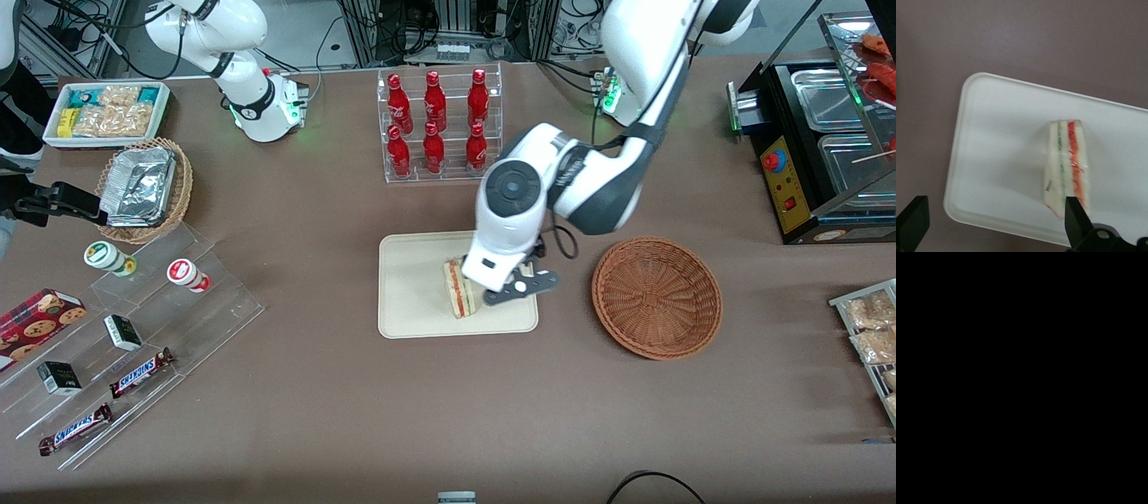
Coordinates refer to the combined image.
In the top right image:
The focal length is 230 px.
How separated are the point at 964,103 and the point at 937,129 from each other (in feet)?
0.214

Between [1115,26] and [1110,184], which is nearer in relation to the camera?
[1115,26]

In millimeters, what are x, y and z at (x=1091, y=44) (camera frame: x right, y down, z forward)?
(104, -122, 348)

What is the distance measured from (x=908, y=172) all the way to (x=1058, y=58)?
31.9 cm

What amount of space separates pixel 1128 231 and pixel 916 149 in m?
0.394

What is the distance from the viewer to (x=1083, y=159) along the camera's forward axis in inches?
13.92

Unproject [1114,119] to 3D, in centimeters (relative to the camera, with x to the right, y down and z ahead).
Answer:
(14.6, -1.0, 36.9)

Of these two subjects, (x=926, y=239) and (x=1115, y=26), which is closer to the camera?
(x=1115, y=26)

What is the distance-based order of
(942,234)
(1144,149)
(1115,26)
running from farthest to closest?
(942,234)
(1144,149)
(1115,26)

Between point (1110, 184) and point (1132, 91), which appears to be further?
point (1110, 184)

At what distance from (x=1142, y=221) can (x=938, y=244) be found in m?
0.370

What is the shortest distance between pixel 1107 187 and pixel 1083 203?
75 millimetres

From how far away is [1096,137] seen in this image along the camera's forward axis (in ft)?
1.234

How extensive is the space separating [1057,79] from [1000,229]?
27.9cm

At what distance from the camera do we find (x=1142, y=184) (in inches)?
15.33

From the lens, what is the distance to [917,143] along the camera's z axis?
1.278 feet

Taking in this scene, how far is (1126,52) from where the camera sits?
1.143ft

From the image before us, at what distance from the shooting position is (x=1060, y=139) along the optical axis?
0.367 meters

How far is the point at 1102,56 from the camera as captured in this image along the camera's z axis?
0.351 m

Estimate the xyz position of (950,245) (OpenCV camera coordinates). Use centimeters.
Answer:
(-13.3, 22.3, 43.0)

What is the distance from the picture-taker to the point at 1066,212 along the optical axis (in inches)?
5.56

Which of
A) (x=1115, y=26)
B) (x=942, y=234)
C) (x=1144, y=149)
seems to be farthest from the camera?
(x=942, y=234)

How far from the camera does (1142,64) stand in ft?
1.152
